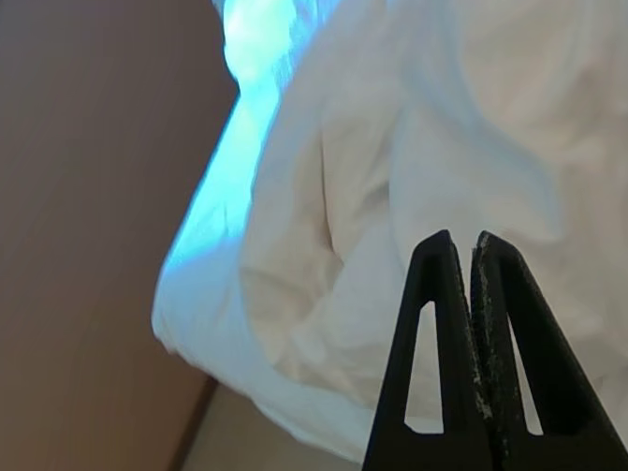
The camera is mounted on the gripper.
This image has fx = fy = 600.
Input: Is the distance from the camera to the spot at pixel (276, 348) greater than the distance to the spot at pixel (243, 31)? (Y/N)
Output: N
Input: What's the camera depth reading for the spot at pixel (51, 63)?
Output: It's roughly 1.89 m from the lens.
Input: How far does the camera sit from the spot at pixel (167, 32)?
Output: That's 2.05 m.
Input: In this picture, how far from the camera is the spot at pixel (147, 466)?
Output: It's about 2.02 m away.
